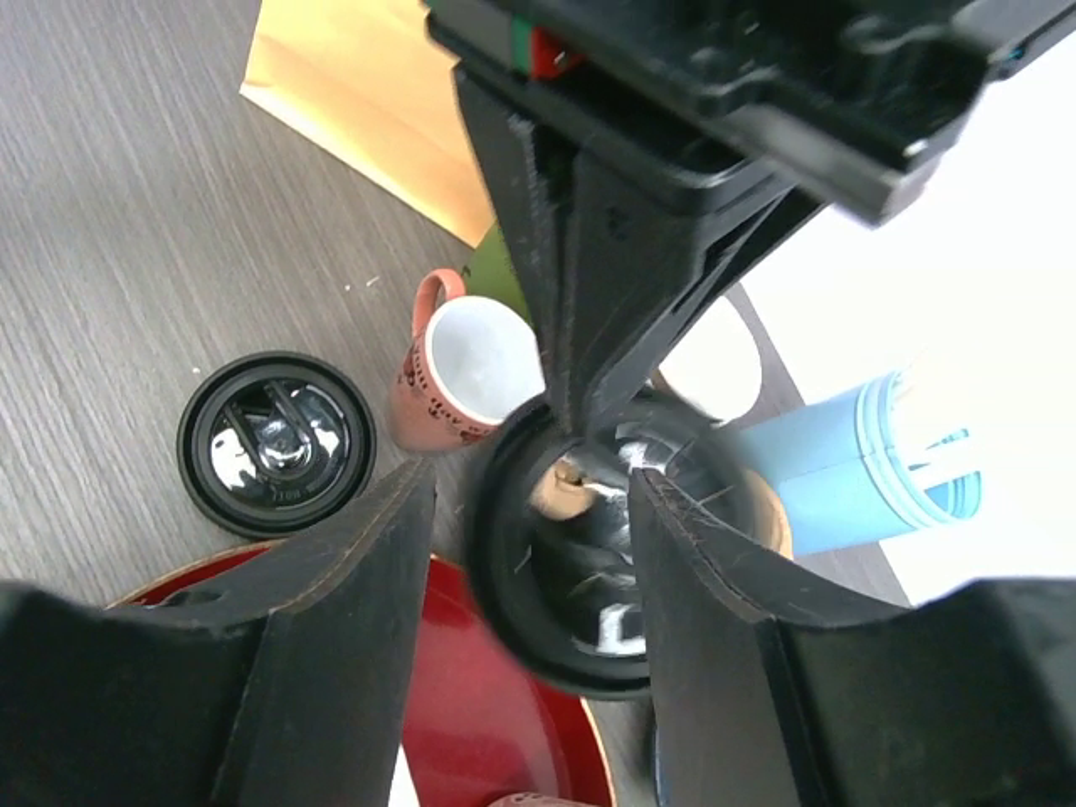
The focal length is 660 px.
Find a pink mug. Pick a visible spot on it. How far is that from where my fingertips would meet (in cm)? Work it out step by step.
Where the fingertips would meet: at (528, 482), depth ~ 14.9 cm
Pink mug: at (473, 365), depth ~ 32.8 cm
Forward = object depth - fingertip depth = 32.8 - 14.9 = 17.9 cm
Right of the fingertips ~ -3.1 cm
Down from the fingertips ~ -3.6 cm
Distance = sqrt(forward**2 + right**2 + down**2) = sqrt(17.9**2 + (-3.1)**2 + (-3.6)**2) = 18.5 cm
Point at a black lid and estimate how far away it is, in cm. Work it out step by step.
Pixel: (278, 437)
Edge pixels: (186, 486), (362, 398)
Apparent size = sqrt((362 - 186)**2 + (486 - 398)**2) = 197 px
Real size ~ 8.6 cm
Depth = focal length * real size / apparent size = 660 * 8.6 / 197 = 28.8 cm
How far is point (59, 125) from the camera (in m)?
0.34
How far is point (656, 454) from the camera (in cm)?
17.1
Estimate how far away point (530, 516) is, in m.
0.16
